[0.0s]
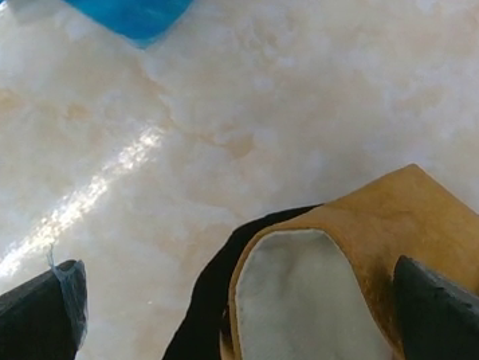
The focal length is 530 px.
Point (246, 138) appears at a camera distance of 363 millimetres.
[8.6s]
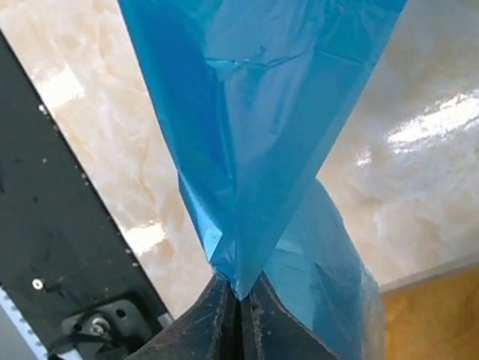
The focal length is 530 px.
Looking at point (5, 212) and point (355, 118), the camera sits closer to point (355, 118).
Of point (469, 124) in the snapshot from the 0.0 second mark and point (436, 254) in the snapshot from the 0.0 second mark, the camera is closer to point (436, 254) in the snapshot from the 0.0 second mark.
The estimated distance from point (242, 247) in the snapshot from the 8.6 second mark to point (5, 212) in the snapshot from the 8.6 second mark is 279 millimetres.
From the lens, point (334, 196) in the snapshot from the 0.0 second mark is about 366 millimetres away.
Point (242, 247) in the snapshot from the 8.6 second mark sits 123 millimetres from the camera.
